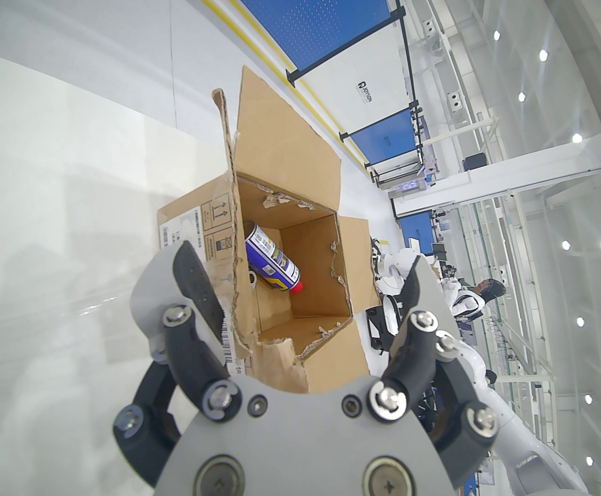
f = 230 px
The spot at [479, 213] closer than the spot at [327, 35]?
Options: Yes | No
No
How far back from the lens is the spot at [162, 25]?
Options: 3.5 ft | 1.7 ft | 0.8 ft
3.5 ft
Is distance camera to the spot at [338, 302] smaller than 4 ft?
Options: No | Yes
Yes
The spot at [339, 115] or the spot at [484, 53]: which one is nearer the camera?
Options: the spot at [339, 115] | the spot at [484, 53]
the spot at [339, 115]
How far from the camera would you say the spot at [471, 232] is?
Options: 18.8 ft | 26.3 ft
18.8 ft
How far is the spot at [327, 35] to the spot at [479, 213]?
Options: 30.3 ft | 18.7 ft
18.7 ft
